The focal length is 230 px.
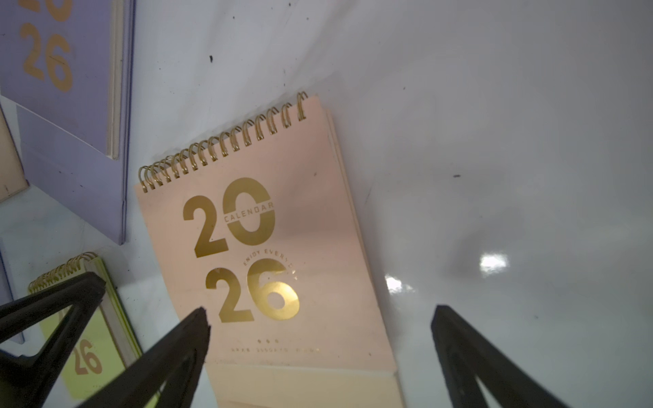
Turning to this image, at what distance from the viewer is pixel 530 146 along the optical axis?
9.3 centimetres

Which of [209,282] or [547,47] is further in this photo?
[209,282]

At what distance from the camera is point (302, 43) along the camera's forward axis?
0.116 m

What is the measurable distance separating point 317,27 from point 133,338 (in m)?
0.292

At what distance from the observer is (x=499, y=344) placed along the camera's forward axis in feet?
0.365

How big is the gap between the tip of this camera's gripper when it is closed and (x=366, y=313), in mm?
40

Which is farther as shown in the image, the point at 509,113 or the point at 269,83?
the point at 269,83

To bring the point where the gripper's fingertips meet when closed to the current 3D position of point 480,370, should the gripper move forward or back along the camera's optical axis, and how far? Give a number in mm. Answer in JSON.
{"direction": "back", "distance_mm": 24}

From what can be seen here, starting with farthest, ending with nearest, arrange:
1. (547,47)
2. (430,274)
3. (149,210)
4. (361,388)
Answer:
(149,210)
(361,388)
(430,274)
(547,47)

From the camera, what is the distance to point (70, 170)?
207 mm

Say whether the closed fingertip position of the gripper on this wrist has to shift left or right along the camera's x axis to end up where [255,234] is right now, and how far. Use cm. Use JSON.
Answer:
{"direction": "left", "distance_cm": 3.9}

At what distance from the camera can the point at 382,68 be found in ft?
0.348

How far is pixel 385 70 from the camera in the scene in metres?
0.106

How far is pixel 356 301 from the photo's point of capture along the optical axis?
0.412 ft

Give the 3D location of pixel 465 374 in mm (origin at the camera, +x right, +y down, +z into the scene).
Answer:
(53, 60, 82)

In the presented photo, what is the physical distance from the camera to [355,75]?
0.363ft

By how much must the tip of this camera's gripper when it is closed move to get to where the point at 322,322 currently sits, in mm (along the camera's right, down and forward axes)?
(2, 20, 41)

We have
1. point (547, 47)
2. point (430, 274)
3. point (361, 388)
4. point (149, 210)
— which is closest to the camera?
point (547, 47)

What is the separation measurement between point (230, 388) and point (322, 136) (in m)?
0.195

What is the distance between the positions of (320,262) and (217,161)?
3.27 inches

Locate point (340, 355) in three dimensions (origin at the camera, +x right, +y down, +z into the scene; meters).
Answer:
(0.013, 0.089, 0.137)

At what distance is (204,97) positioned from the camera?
0.466 feet

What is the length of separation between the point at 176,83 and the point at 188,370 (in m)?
0.150

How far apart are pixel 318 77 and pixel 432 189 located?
7.7 centimetres

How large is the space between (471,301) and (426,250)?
3.1 cm

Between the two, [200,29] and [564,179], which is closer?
[564,179]

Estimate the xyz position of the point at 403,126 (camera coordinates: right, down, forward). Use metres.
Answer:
(0.040, -0.031, 0.108)
